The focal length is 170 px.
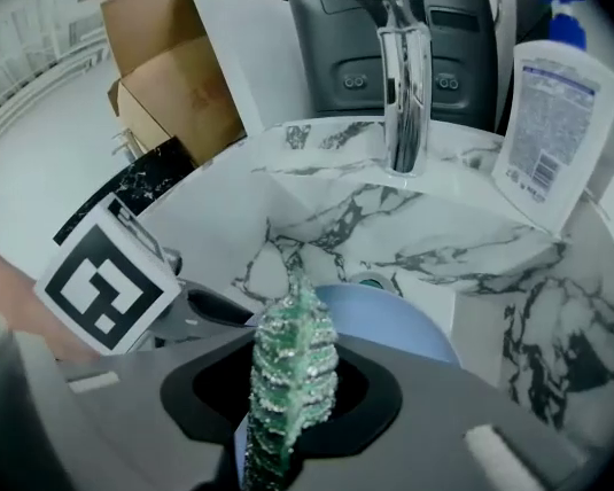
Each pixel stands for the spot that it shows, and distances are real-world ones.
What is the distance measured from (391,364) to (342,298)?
5.21 inches

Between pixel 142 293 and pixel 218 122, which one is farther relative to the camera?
pixel 218 122

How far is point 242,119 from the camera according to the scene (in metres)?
0.51

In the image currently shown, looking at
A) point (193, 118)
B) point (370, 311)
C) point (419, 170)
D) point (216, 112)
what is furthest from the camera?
point (216, 112)

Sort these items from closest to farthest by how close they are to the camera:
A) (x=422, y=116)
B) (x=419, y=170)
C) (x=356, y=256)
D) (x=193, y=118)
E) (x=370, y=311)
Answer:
(x=422, y=116), (x=419, y=170), (x=370, y=311), (x=356, y=256), (x=193, y=118)

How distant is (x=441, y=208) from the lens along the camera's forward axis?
0.14m

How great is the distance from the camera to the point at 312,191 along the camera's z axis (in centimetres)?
20.4

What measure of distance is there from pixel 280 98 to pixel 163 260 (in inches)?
27.68

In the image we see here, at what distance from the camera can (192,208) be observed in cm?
17.4

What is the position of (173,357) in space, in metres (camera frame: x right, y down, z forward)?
(-0.053, 0.047, 0.051)

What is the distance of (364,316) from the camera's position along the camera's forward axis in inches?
7.41

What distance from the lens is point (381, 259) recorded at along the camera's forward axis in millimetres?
232

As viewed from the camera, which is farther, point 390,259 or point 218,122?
point 218,122

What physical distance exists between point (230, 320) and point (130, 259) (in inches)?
5.48

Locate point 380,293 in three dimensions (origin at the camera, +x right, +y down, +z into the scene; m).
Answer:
(0.081, 0.052, 0.183)

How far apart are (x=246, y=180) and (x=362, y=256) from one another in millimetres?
202

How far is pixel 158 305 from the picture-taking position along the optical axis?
0.07 metres

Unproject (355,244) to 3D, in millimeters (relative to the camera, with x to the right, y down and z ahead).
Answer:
(67, -1, 238)

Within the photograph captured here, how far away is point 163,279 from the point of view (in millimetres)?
71

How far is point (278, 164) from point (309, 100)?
681 millimetres

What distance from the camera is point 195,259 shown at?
197 mm

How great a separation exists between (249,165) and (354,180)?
15.4 cm

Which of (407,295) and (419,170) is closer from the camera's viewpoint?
(419,170)
